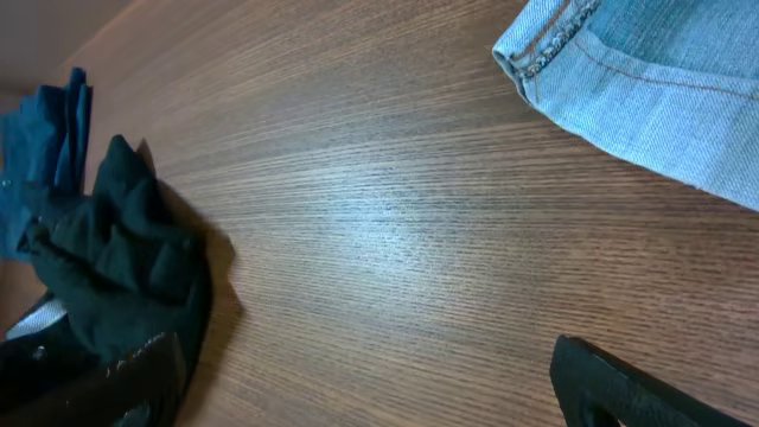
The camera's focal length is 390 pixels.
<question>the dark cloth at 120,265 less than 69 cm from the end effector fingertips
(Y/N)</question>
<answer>Y</answer>
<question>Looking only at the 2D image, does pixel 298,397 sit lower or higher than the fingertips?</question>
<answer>lower</answer>
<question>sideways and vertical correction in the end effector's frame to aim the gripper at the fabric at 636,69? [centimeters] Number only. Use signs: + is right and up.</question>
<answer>[+9.3, +6.1]</answer>
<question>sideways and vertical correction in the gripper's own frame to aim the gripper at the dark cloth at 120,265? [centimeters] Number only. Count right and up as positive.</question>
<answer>[-20.9, -9.7]</answer>
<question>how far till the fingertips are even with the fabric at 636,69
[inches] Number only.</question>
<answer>2.9</answer>
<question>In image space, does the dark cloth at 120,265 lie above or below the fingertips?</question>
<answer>above</answer>
